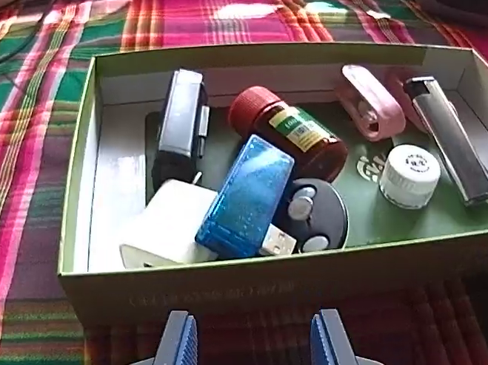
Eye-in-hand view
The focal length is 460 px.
[INFO] required jaw opening for the white jar seen at (411, 177) (centimeters): 2.7
[INFO] nearer item, the red-capped bottle seen at (291, 132) vs the white adapter seen at (165, 232): white adapter
